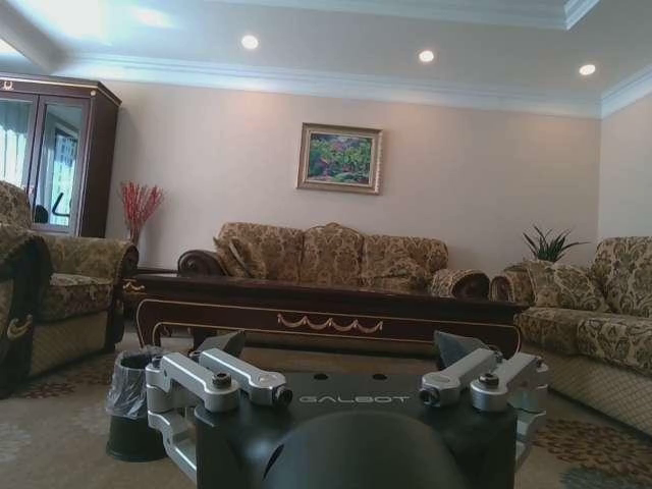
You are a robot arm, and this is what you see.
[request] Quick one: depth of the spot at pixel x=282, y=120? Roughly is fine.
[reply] ~3.9 m
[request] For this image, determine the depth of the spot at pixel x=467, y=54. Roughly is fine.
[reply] ~3.4 m
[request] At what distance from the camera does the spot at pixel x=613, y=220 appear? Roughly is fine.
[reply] ~3.7 m
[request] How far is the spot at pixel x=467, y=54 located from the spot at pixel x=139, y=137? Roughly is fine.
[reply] ~3.1 m
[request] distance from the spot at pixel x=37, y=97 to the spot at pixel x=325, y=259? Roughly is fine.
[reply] ~2.9 m
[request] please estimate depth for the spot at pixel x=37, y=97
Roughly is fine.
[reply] ~3.4 m
